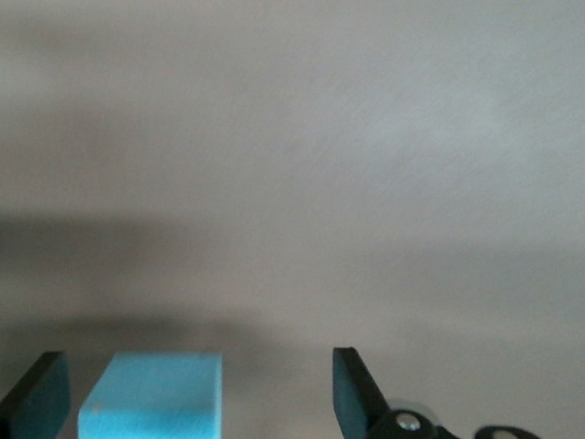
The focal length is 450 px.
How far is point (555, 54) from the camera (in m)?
0.244
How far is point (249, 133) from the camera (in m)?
0.247
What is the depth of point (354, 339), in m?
0.248
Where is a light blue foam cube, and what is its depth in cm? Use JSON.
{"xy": [151, 408], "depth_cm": 19.0}
